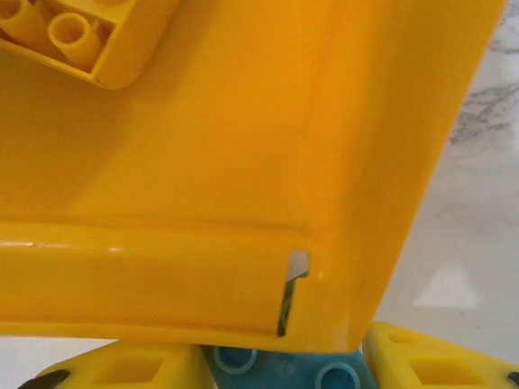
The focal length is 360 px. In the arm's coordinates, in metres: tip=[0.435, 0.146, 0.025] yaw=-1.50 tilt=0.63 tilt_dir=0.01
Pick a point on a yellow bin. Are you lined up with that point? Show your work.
Yellow bin: at (283, 125)
Where the gripper would land if it went straight down: (290, 336)
Offset right in the picture ≈ -0.002 m
Offset up in the picture ≈ 0.059 m
Picture right, in the arm's axes = (cos(yaw), sin(yaw)) = (cos(-1.50), sin(-1.50)) = (0.071, -0.997)
Picture up, in the arm's axes = (-sin(yaw), cos(yaw)) = (0.997, 0.071)
Move = offset right × picture right + offset up × picture up = -0.002 × (0.071, -0.997) + 0.059 × (0.997, 0.071) = (0.059, 0.006) m
Goal = tip + move = (0.435, 0.146) + (0.059, 0.006) = (0.494, 0.152) m
Length of the move = √(0.059² + 0.006²) = 0.059 m
Lined up (within 0.02 m)? 0.059 ≥ 0.02, so no
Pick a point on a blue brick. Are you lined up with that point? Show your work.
Blue brick: at (257, 381)
Where the gripper would land if it went straight down: (290, 336)
Offset right in the picture ≈ -0.008 m
Offset up in the picture ≈ -0.006 m
Picture right, in the arm's axes = (cos(yaw), sin(yaw)) = (cos(-1.50), sin(-1.50)) = (0.071, -0.997)
Picture up, in the arm's axes = (-sin(yaw), cos(yaw)) = (0.997, 0.071)
Move = offset right × picture right + offset up × picture up = -0.008 × (0.071, -0.997) + (-0.006) × (0.997, 0.071) = (-0.007, 0.008) m
Goal = tip + move = (0.435, 0.146) + (-0.007, 0.008) = (0.428, 0.154) m
Length of the move = √((-0.007)² + 0.008²) = 0.011 m
Lined up (within 0.02 m)? 0.011 < 0.02, so yes
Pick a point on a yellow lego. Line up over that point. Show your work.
Yellow lego: at (96, 31)
Where the gripper would land if it went straight down: (290, 336)
Offset right in the picture ≈ -0.051 m
Offset up in the picture ≈ 0.077 m
Picture right, in the arm's axes = (cos(yaw), sin(yaw)) = (cos(-1.50), sin(-1.50)) = (0.071, -0.997)
Picture up, in the arm's axes = (-sin(yaw), cos(yaw)) = (0.997, 0.071)
Move = offset right × picture right + offset up × picture up = -0.051 × (0.071, -0.997) + 0.077 × (0.997, 0.071) = (0.073, 0.056) m
Goal = tip + move = (0.435, 0.146) + (0.073, 0.056) = (0.508, 0.202) m
Length of the move = √(0.073² + 0.056²) = 0.092 m
Lined up before moving (within 0.02 m)? 0.092 ≥ 0.02, so no
